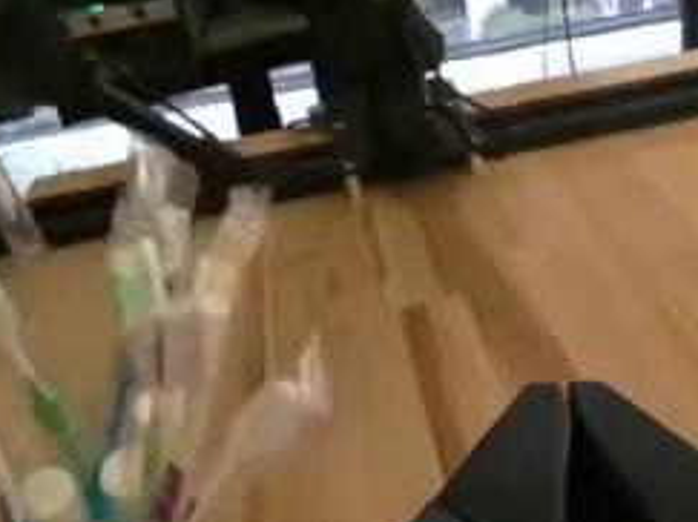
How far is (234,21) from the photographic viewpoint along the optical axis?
1.141 m

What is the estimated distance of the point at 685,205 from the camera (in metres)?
0.658

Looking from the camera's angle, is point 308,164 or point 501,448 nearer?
point 501,448

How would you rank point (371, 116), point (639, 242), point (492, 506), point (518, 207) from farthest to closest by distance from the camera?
point (371, 116), point (518, 207), point (639, 242), point (492, 506)

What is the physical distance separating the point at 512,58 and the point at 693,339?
2.986m

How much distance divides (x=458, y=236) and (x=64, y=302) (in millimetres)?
291

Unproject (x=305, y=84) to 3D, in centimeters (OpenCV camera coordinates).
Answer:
(-4.8, -21.7, 116.3)

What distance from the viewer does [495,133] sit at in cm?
81.7

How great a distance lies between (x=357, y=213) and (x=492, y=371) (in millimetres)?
254

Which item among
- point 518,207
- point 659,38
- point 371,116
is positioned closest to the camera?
point 518,207

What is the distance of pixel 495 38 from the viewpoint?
11.217 ft

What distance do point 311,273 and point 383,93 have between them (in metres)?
0.190

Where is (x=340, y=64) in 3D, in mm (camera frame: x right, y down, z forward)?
(-4, -163, 776)

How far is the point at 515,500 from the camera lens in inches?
2.87

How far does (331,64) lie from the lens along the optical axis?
779 millimetres

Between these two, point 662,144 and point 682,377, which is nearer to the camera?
point 682,377

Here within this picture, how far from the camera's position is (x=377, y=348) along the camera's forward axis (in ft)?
1.899

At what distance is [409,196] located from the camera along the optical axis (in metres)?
0.767

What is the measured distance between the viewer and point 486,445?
0.086m

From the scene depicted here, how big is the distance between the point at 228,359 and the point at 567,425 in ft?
1.718

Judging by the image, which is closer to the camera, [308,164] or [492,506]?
[492,506]

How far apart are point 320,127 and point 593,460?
2.844 ft

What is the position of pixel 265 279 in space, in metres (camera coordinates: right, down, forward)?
(-0.056, 0.013, 0.685)
